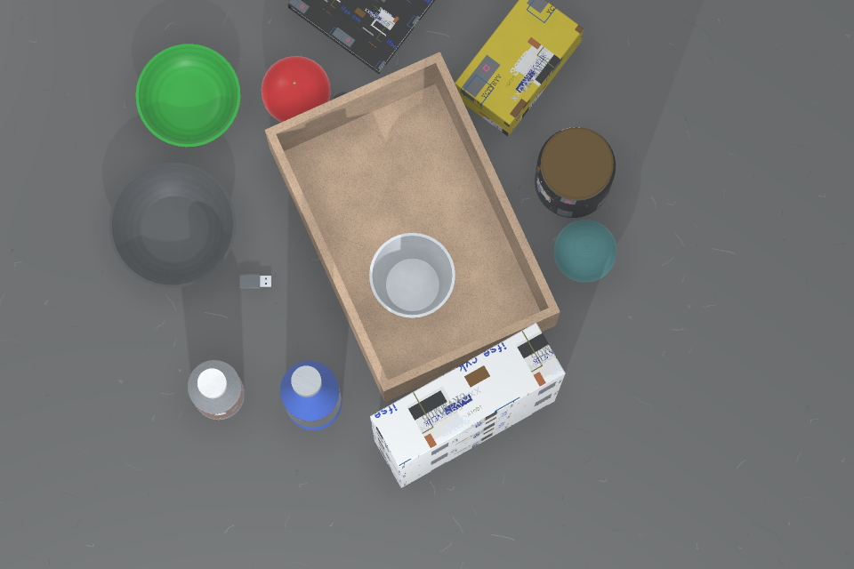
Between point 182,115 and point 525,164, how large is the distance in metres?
0.371

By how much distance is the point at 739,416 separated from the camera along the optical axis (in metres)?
3.670

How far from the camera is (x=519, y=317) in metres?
3.680

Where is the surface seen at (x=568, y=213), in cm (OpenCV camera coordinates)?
(15.0, -7.5, 366.3)

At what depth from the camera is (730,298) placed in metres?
3.686

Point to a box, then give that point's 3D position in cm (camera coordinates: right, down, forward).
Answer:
[518, 62], at (9.6, -23.4, 364.4)

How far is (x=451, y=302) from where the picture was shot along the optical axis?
3682 mm

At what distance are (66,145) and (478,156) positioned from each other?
0.455m

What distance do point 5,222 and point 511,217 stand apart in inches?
21.74

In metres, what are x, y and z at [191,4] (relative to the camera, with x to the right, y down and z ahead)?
(-0.254, -0.303, 3.727)

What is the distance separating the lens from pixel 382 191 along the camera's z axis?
3.698 meters

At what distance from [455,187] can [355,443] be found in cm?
29.5

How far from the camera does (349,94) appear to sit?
359.2 centimetres

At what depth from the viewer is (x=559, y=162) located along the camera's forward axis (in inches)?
141.06

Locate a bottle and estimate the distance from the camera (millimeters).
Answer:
(216, 389), 3553 millimeters

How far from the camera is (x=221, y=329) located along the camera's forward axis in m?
3.682
